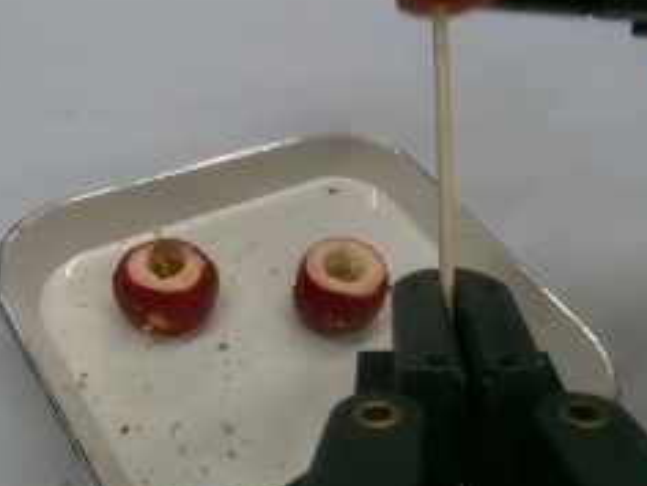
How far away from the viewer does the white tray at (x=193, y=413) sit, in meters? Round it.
~0.16 m
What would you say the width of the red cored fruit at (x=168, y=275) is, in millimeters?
~29 mm
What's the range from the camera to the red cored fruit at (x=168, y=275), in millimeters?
~176 mm
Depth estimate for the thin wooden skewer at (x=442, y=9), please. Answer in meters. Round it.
~0.10 m
